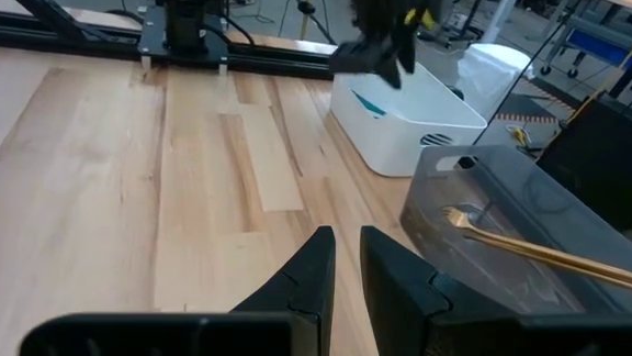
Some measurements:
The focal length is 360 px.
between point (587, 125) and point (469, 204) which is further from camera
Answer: Point (587, 125) is further.
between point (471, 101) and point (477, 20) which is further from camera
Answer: Point (477, 20) is further.
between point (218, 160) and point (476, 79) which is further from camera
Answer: Point (476, 79) is further.
